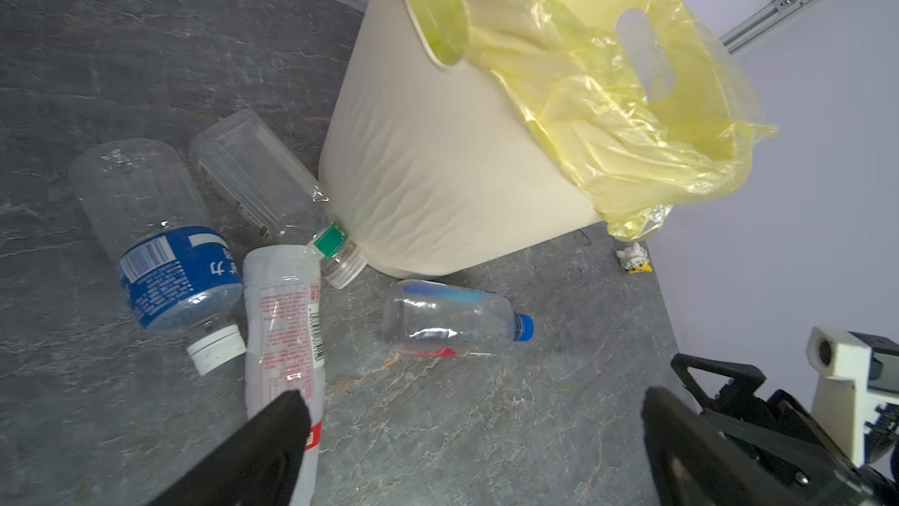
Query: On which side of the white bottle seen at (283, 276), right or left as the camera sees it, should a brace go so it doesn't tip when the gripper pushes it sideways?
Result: left
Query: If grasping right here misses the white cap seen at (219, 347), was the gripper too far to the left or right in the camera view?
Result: right
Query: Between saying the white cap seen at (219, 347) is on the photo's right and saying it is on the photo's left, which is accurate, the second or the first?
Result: the second
